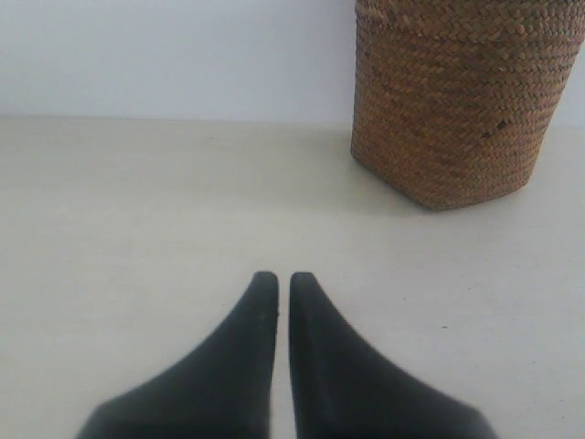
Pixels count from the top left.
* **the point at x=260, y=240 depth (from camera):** 43 cm.
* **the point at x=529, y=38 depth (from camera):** 38 cm.
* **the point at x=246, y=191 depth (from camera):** 51 cm.
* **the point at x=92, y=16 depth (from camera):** 58 cm.
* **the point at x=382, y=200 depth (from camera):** 50 cm.
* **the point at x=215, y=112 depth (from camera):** 66 cm.
